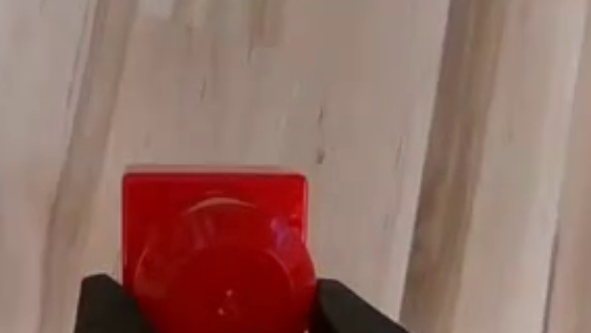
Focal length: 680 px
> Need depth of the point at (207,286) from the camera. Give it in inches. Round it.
4
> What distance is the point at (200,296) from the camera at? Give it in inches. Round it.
4
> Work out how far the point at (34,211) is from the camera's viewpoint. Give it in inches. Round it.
7
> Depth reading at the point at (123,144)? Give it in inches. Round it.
7
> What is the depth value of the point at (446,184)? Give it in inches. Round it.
8
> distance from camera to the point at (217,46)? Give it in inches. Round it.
7
